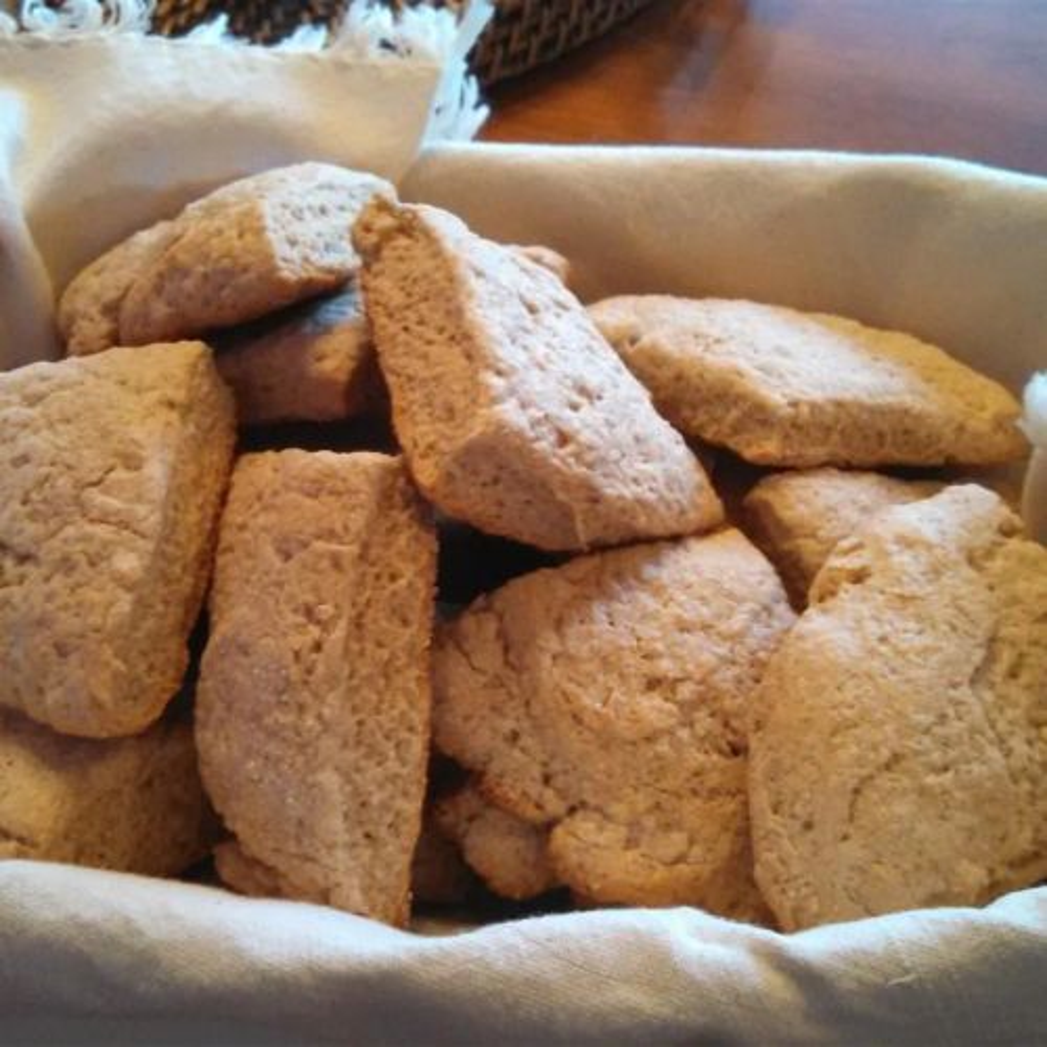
depth to the sourdough scone seen at x=323, y=673 = 0.345 m
